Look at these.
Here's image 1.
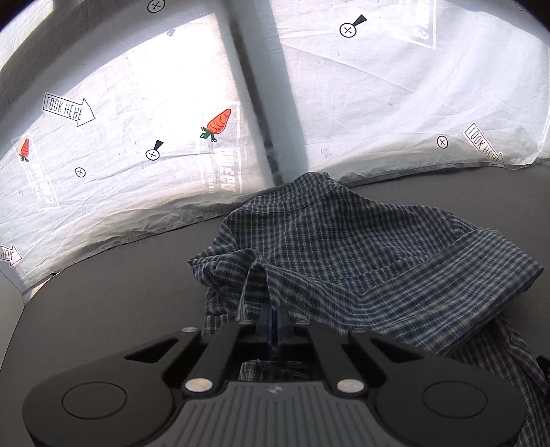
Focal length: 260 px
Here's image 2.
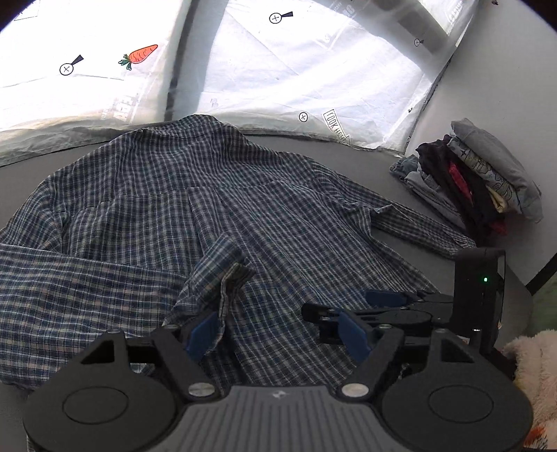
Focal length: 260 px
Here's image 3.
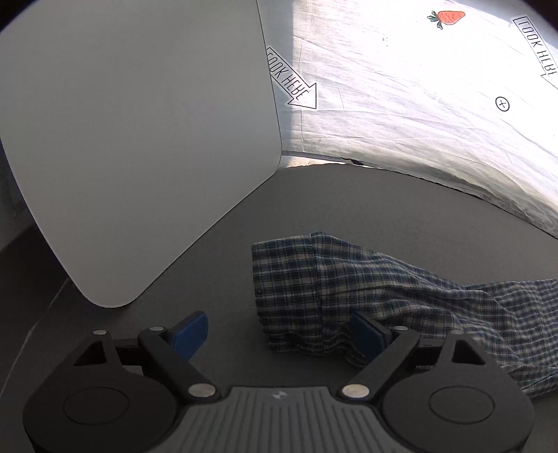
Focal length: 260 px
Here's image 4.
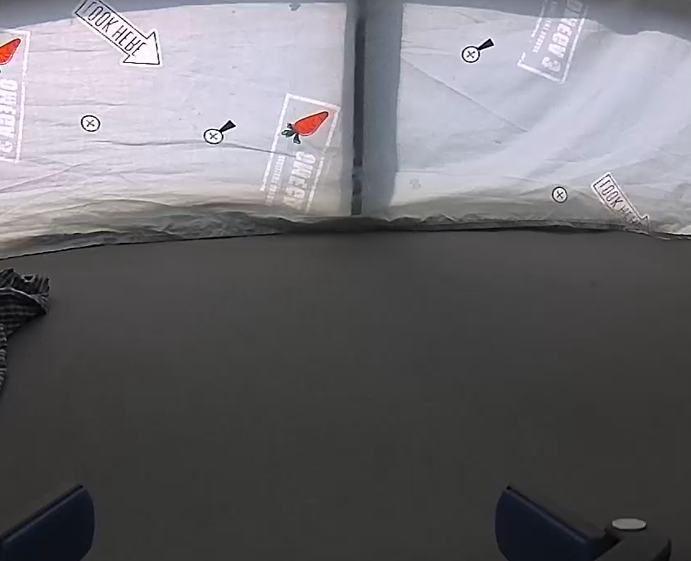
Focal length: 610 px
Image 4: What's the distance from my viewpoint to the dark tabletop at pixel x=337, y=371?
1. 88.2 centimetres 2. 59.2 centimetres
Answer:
2. 59.2 centimetres
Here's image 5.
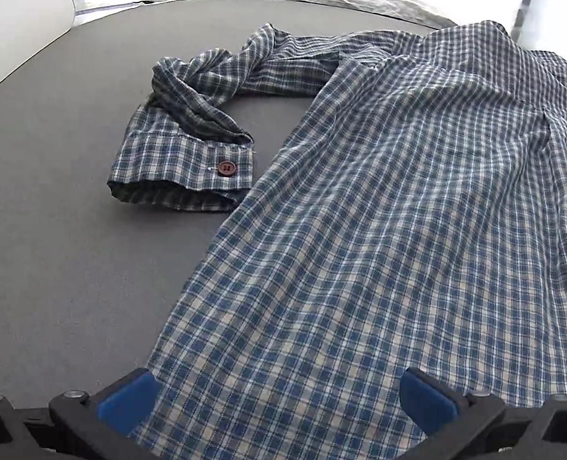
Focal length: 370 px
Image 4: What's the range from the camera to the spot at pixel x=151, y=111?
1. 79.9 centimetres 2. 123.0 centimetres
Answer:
1. 79.9 centimetres
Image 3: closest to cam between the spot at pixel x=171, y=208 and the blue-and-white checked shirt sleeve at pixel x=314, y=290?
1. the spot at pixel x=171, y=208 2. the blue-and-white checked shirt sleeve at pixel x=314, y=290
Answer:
2. the blue-and-white checked shirt sleeve at pixel x=314, y=290
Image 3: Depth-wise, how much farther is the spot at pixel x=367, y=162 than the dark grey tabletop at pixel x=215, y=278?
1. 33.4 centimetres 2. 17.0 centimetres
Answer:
2. 17.0 centimetres
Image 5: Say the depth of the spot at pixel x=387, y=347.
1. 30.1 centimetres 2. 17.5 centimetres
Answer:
2. 17.5 centimetres
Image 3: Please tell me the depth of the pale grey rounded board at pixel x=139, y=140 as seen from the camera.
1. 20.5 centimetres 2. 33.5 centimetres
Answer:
1. 20.5 centimetres
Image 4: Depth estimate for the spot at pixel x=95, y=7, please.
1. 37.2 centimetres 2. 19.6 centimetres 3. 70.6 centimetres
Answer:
3. 70.6 centimetres
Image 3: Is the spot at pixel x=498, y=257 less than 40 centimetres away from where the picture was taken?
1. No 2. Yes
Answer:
2. Yes
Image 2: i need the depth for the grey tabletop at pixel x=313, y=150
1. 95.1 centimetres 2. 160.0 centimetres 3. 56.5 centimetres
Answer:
3. 56.5 centimetres
